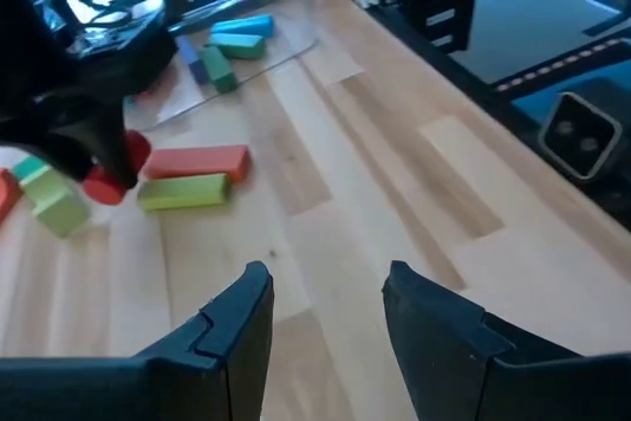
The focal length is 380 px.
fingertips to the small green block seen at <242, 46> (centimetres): 38.1
